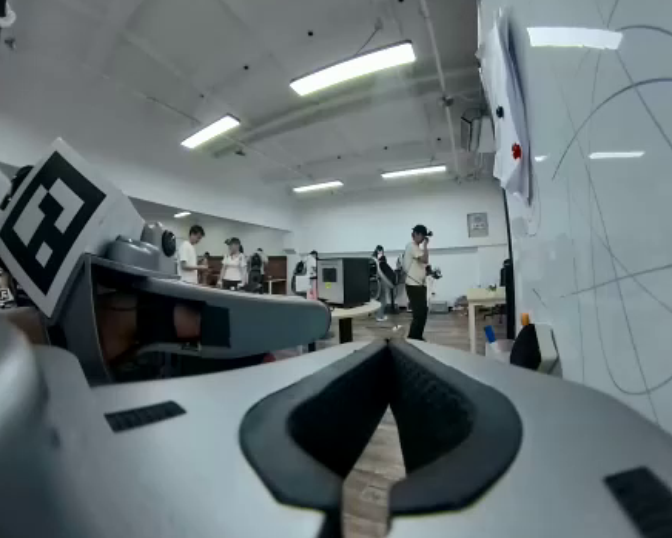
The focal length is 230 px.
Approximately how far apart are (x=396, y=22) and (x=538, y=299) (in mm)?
2848

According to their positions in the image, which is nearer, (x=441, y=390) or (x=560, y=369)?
(x=441, y=390)

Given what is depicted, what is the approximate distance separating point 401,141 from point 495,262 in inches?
123.10

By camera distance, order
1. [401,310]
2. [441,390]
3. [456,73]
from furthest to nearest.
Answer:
1. [401,310]
2. [456,73]
3. [441,390]

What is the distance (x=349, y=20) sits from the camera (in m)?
1.640

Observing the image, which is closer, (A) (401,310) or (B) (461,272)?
(B) (461,272)

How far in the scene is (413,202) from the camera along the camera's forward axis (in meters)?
4.688

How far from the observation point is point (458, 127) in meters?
2.829

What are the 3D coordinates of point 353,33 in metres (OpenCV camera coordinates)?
(0.047, -2.562, 1.790)

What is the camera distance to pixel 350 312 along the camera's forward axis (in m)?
2.188

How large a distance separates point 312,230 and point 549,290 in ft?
18.973

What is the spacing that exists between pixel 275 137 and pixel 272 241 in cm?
290.3

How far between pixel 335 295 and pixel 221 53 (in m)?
3.298

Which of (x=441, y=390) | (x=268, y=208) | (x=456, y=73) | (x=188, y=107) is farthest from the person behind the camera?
(x=268, y=208)

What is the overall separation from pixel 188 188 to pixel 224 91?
229.6cm

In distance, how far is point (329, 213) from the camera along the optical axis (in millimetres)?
5614

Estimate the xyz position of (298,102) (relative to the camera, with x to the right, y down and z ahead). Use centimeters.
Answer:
(-68.6, -246.7, 302.8)

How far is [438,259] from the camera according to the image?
456.9cm

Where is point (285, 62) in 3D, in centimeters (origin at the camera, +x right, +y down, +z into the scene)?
(-79.0, -256.4, 231.9)

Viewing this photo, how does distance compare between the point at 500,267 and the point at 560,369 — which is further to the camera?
the point at 500,267

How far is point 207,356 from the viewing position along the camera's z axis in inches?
4.24

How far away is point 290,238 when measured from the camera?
623.0 cm

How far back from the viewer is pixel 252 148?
4.233 meters
